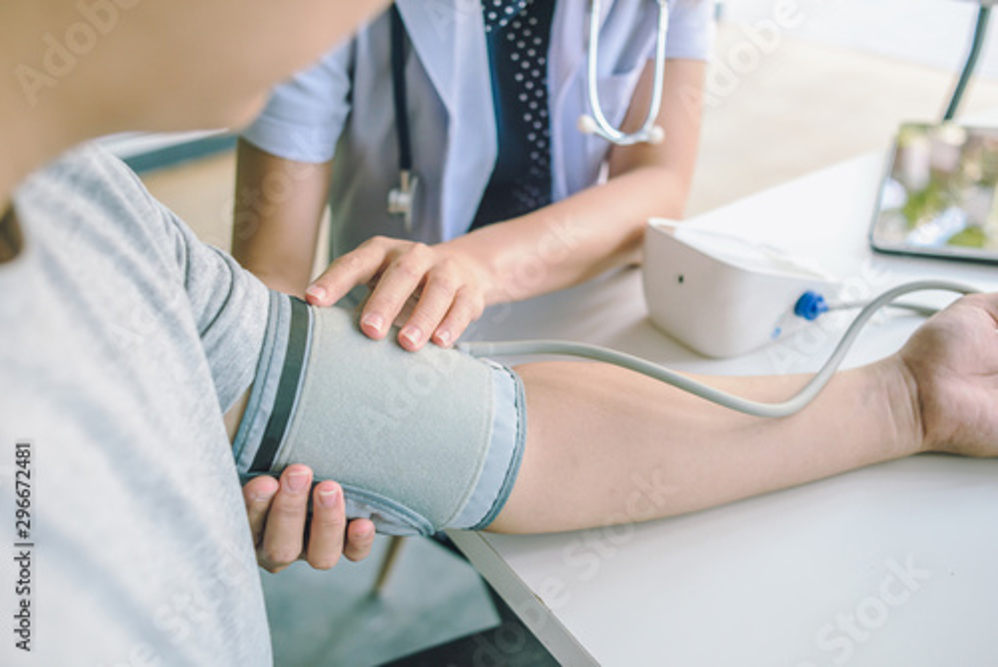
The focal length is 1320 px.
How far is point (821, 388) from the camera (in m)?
0.793
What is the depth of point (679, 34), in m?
1.012
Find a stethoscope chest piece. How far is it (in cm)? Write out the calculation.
Pixel: (404, 198)
Edge pixels: (406, 230), (408, 170)
Size in the image = sqrt((408 - 406)^2 + (230 - 170)^2) = 60 px
True size: about 4.3 cm
Distance from the camera = focal length * true size / size in the image = 1320 * 4.3 / 60 = 94.6 cm
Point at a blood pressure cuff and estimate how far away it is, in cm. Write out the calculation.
Pixel: (384, 422)
Edge pixels: (258, 372), (515, 474)
Size in the image = sqrt((515 - 258)^2 + (474 - 372)^2) = 277 px
True size: about 15.1 cm
Distance from the camera = focal length * true size / size in the image = 1320 * 15.1 / 277 = 72.0 cm
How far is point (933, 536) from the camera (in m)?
0.723
